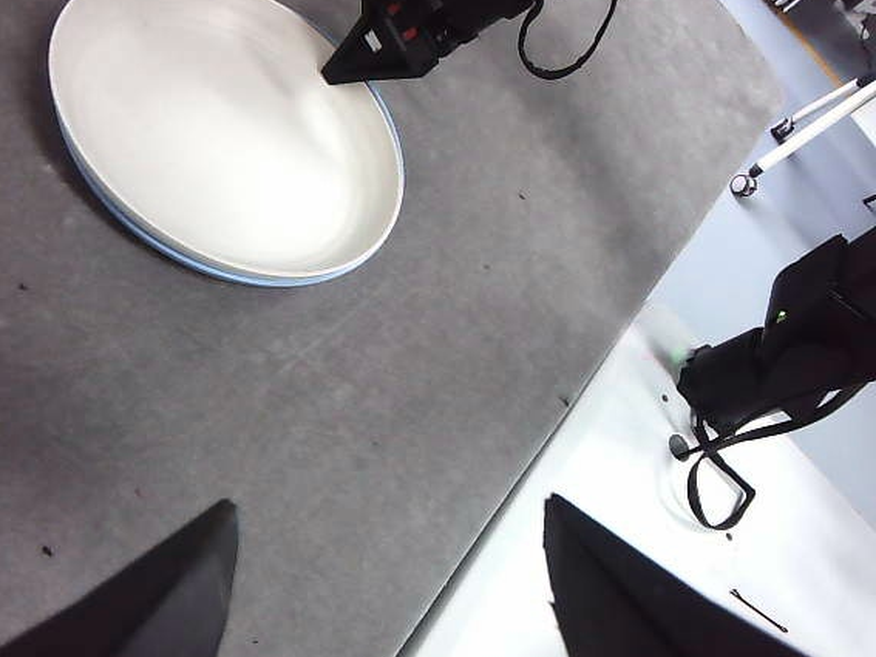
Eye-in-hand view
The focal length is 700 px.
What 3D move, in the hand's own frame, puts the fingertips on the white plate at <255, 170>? The hand-frame displacement from the fingertips to the white plate at <255, 170> is 82 millimetres to the left, 24 millimetres up and 321 millimetres forward.
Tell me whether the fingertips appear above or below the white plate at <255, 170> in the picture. In the picture, the fingertips are below the white plate at <255, 170>.
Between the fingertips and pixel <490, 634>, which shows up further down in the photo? Pixel <490, 634> is further down in the photo.
